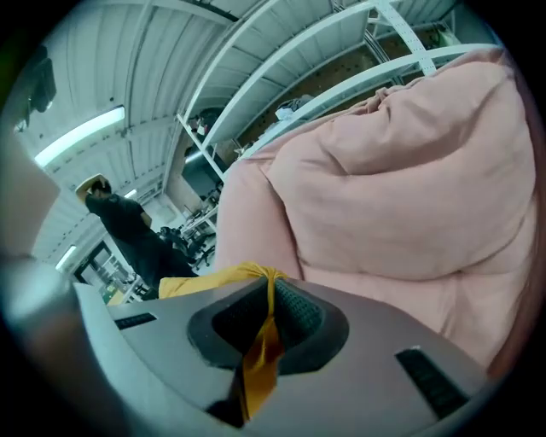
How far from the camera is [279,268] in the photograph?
0.212 m

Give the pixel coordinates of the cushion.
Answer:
(401,188)

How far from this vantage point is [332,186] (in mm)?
133

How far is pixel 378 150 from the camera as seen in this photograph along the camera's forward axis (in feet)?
0.299

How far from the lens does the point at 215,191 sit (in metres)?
2.183

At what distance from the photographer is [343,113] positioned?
0.467ft

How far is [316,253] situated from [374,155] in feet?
0.470

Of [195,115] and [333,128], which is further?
[195,115]

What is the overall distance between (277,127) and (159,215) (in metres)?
5.629

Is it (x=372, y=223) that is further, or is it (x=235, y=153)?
(x=235, y=153)

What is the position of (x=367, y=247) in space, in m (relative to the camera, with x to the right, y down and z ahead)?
(0.105, 0.034, 0.124)

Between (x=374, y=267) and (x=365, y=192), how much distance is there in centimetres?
9.7

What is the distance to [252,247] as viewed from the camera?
0.216 meters

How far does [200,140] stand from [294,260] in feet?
5.652

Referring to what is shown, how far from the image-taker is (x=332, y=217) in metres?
0.141

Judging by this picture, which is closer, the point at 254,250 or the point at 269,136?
the point at 254,250

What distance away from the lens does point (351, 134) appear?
0.359 ft

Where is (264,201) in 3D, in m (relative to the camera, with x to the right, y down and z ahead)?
(-0.015, -0.028, 0.227)
